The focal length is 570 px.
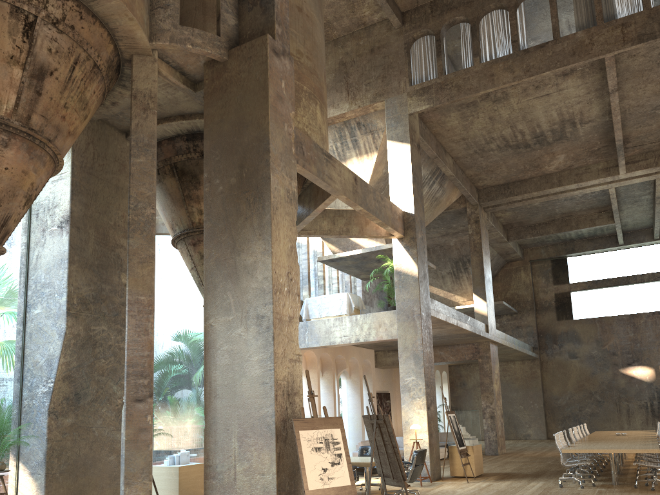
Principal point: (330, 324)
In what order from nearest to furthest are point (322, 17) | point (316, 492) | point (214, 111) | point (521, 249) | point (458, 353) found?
point (316, 492), point (214, 111), point (322, 17), point (458, 353), point (521, 249)

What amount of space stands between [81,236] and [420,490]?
7730 millimetres

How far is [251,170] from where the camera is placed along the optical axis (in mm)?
7208

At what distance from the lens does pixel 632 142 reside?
17.1m

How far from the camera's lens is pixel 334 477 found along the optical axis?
6425mm

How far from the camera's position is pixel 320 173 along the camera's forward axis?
10.1m

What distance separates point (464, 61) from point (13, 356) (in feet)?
118

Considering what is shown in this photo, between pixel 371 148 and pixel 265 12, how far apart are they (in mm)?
7992

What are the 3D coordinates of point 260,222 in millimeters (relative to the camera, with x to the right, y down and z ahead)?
(-860, -1267, 7034)

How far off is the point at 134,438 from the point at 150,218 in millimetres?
2728

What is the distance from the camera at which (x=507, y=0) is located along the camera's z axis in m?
13.0

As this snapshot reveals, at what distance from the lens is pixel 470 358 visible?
65.0 feet

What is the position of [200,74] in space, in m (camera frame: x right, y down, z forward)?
(-1.86, -3.58, 8.12)

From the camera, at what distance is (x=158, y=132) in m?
9.50

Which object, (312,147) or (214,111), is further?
(312,147)

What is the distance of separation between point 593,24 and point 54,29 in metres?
11.1

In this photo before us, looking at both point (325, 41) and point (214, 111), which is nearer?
point (214, 111)

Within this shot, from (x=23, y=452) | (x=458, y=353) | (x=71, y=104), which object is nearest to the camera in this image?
(x=71, y=104)

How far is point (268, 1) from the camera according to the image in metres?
7.66

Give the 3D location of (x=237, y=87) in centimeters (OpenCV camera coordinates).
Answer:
(-122, -312, 749)

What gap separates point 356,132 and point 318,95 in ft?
16.1

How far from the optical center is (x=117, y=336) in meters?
9.09

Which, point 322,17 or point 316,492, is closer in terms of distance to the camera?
point 316,492
